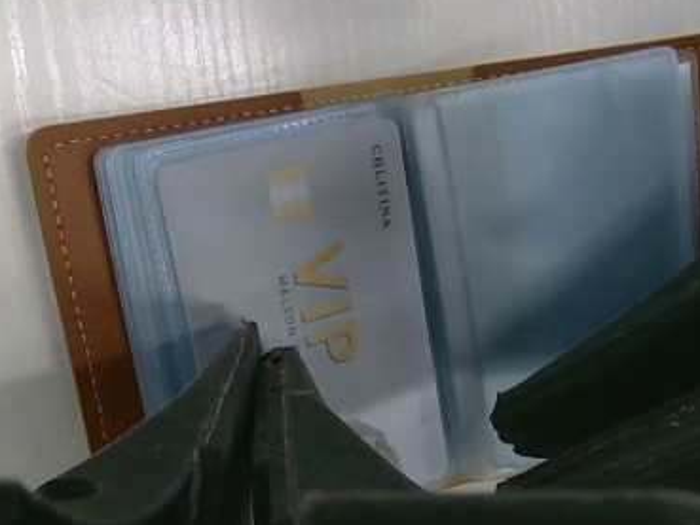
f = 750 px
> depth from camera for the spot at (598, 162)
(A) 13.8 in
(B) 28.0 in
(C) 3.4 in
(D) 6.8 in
D
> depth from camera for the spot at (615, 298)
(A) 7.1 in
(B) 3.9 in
A
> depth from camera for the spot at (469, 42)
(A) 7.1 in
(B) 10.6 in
A
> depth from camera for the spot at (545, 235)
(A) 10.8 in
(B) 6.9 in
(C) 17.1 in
B
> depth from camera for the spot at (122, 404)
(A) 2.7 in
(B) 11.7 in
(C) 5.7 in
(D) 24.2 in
C
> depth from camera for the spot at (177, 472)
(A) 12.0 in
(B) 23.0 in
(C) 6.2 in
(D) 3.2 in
D
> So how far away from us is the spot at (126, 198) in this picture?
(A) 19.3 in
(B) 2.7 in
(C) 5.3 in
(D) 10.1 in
C
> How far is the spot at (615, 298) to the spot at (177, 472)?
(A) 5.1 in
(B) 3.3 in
A
